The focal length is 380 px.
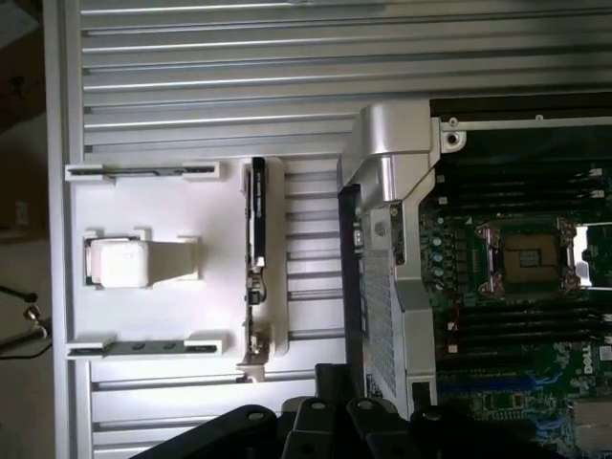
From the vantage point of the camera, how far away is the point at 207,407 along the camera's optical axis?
37.3 cm

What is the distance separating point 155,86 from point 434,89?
0.288 meters

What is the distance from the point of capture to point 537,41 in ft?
1.261

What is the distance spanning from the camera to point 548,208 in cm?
36.3

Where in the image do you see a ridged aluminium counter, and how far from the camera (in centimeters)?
(210, 77), 38.8 centimeters

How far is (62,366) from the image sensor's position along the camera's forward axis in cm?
37.2

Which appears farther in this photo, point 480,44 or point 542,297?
point 480,44

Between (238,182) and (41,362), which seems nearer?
(238,182)

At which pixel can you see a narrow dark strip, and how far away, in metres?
[255, 212], 0.301 metres

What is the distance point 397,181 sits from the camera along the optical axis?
0.214m

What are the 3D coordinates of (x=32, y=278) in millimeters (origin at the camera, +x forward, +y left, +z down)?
(1235, 907, 149)

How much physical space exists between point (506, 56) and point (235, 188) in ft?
1.014

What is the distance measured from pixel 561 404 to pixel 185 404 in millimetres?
366

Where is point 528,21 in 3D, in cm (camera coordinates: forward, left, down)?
(38.5, -23.1, -22.0)

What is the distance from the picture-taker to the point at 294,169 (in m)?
0.386

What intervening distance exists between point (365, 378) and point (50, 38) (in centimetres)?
46.9

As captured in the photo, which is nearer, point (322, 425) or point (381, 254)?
point (322, 425)

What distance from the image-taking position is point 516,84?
1.257ft

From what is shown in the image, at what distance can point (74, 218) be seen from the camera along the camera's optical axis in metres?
0.379
